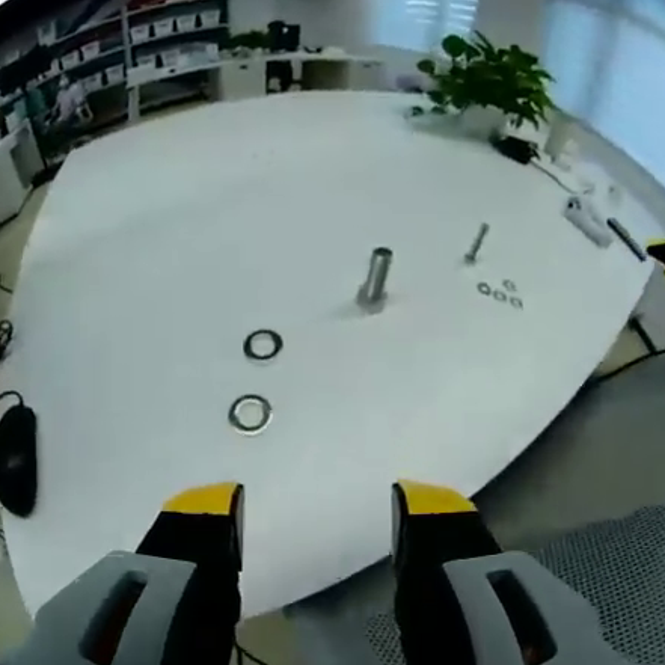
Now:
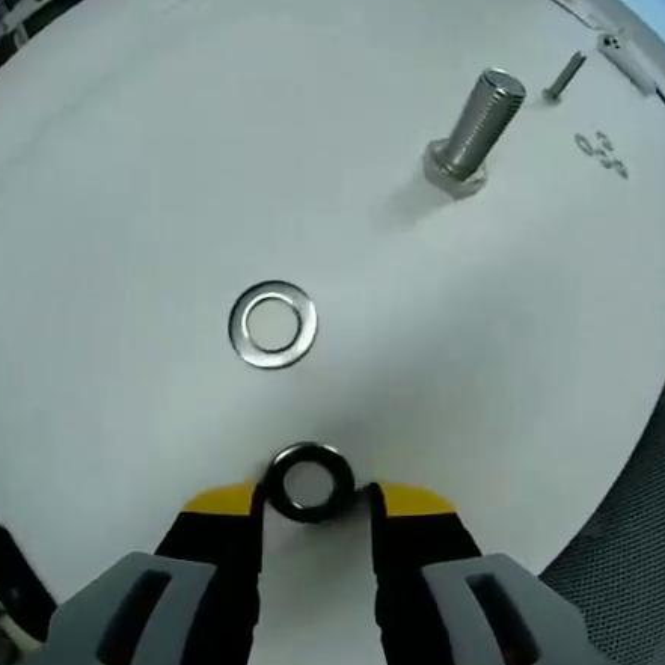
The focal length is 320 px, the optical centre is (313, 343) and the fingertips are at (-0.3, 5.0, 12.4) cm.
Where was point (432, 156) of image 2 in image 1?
[360, 289]
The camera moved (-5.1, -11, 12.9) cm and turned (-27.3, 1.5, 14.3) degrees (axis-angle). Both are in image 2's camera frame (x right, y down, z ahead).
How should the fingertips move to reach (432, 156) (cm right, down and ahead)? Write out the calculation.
Match in image 1: (360, 289)
Lens distortion: too large to triangulate
Depth by eye ~ 13.0 cm
Right of the camera ~ 5.8 cm
Down from the camera ~ -9.2 cm
Offset = (right, down, depth) - fingertips = (5.8, -9.2, 13.0) - (-0.3, 5.0, 12.4) = (6.1, -14.2, 0.6) cm
Between the fingers? no
